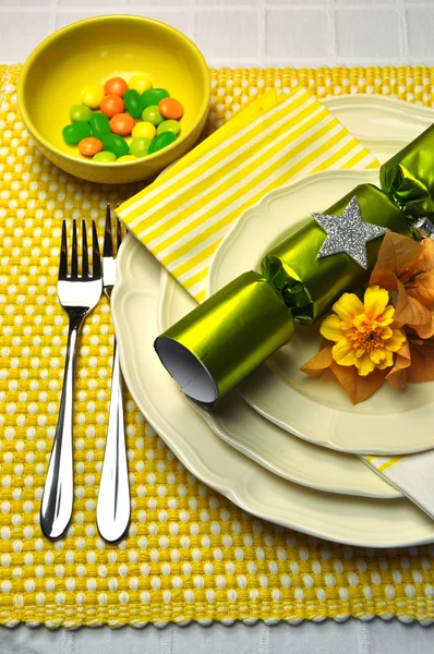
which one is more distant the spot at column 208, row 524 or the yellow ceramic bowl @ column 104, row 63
It's the yellow ceramic bowl @ column 104, row 63.

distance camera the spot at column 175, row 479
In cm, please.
I'd say 54.4 cm.

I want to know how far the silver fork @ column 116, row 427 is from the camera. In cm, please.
Roughly 55.0 cm from the viewpoint.

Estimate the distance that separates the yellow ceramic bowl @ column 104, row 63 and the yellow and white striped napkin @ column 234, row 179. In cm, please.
~14.6 cm

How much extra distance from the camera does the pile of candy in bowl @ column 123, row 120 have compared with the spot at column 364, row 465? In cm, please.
by 12.5 cm

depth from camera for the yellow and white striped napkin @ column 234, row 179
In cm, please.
Somewhere near 59.8 cm.

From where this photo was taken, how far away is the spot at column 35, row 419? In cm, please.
55.8 cm or so.

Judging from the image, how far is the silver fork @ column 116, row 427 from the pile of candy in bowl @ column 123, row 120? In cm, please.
Straight line: 20.9 cm.

